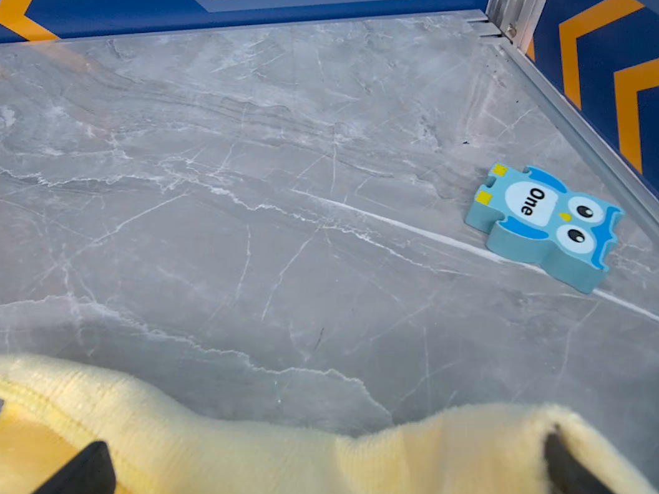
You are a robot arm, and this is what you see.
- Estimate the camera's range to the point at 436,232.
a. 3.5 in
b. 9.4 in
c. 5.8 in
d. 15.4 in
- b
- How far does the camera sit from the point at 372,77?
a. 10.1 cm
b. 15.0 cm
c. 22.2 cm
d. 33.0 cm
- d
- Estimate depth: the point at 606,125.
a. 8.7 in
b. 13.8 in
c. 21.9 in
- b
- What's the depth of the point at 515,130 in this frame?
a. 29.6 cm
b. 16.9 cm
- a
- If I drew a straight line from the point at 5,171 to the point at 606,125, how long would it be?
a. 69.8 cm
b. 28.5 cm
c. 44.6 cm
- c
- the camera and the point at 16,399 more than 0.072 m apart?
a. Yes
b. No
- a
